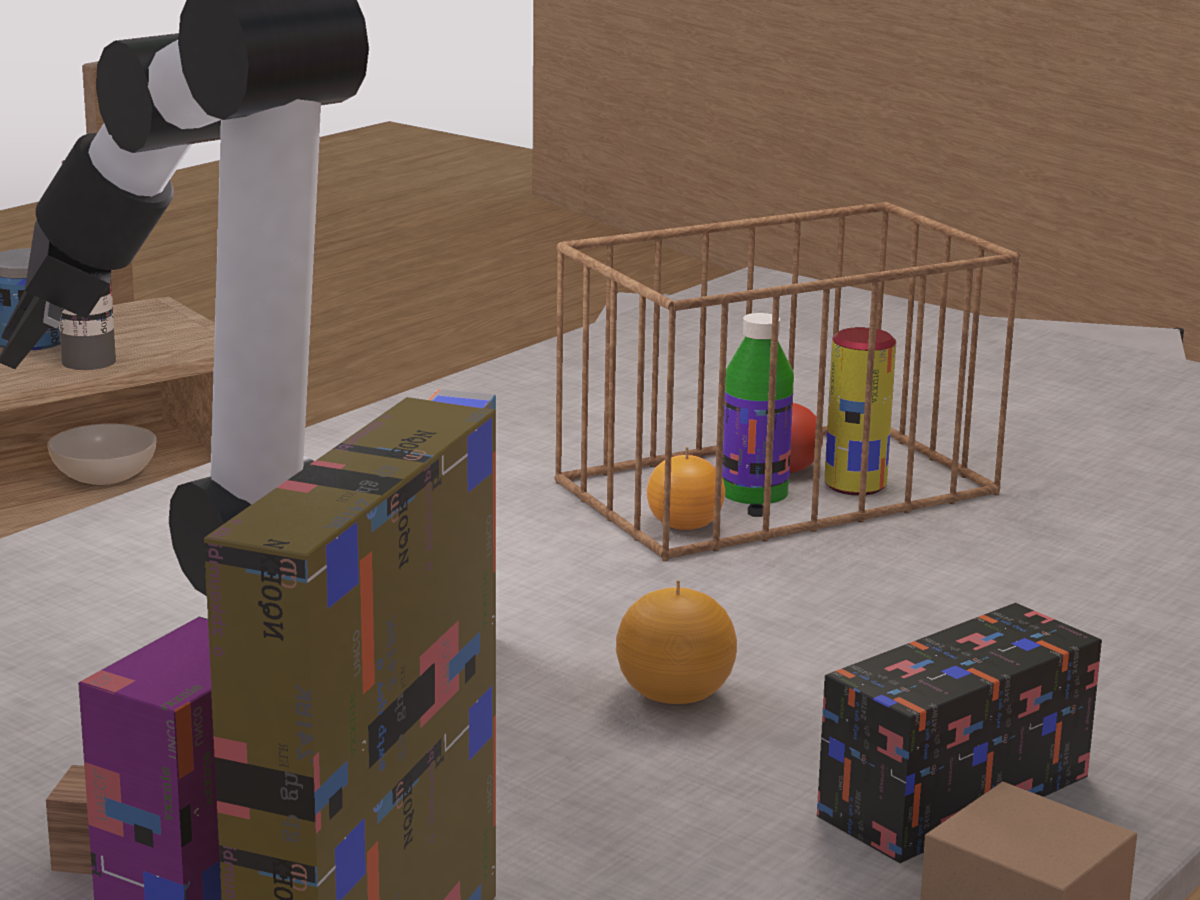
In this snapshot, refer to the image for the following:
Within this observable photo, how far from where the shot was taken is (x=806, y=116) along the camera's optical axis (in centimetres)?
549.3

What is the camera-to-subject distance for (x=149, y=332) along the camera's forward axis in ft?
8.632

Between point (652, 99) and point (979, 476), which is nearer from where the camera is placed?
point (979, 476)

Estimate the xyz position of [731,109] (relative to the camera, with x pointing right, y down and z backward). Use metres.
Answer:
(0.338, -0.875, -5.732)

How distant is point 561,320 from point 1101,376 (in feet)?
2.053

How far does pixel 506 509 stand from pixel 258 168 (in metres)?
0.636

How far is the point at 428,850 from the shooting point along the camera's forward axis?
1172 mm

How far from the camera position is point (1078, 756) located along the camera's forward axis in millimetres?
1408

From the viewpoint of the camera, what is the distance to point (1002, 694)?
133.6 cm

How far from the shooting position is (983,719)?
133.1 centimetres

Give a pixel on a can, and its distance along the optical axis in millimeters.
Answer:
[853, 408], 1843 millimeters

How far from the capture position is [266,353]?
129.0 centimetres

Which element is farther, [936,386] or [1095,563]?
[936,386]

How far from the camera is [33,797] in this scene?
1376mm

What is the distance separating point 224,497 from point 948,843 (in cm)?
46.7

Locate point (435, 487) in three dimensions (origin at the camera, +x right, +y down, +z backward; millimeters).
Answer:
(-82, 19, -1113)

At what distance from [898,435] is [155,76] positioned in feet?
2.744

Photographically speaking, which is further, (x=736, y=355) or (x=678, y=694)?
(x=736, y=355)
